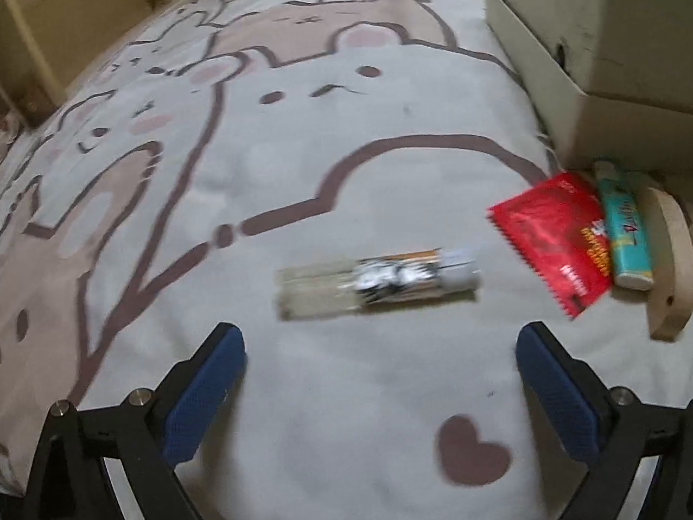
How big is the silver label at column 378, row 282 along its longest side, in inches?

1.3 in

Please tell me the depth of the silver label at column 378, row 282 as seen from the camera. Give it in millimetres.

127 mm

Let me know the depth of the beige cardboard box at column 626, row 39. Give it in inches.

3.8 in

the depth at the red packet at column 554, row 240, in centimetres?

13.1 cm

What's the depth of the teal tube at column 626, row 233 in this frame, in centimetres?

11.8 cm

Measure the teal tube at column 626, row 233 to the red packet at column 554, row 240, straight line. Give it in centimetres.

3.6 cm

